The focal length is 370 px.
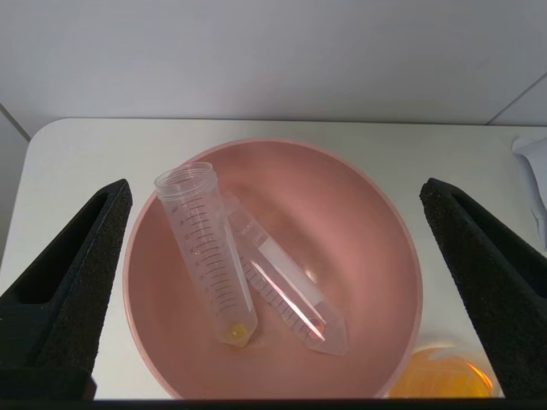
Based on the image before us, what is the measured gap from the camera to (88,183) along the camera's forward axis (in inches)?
10.43

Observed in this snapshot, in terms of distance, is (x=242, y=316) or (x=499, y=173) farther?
(x=499, y=173)

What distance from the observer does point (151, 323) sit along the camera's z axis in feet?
0.595

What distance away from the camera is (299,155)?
21.9 centimetres

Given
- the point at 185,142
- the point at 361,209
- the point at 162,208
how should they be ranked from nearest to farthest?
1. the point at 162,208
2. the point at 361,209
3. the point at 185,142

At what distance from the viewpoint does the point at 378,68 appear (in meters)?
0.259

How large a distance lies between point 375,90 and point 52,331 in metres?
0.270

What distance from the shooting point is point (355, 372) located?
195mm

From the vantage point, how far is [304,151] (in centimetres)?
21.6

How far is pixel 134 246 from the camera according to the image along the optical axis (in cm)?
18.0

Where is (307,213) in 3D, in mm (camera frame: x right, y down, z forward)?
(23, 5, 249)

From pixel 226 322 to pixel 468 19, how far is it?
23.4cm

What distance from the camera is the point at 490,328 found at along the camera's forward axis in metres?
0.089

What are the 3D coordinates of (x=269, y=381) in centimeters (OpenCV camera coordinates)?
(-0.2, 10.2, 21.2)

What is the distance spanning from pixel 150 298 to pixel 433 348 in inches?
7.50

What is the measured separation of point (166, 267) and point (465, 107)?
0.270 m

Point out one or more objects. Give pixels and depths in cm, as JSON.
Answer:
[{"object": "pink bowl", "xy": [378, 238], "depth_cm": 21.7}]

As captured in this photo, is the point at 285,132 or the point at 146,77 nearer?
the point at 146,77
